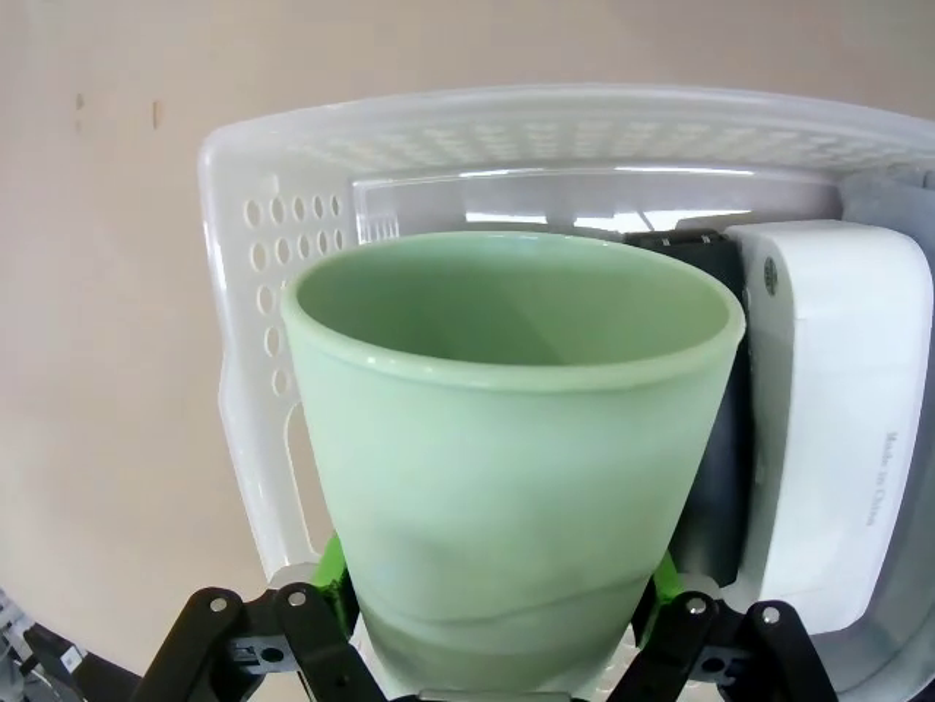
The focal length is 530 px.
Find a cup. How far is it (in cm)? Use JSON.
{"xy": [512, 391], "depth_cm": 5.8}
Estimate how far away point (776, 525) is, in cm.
11.2
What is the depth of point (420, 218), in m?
0.18
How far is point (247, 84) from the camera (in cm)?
18.4
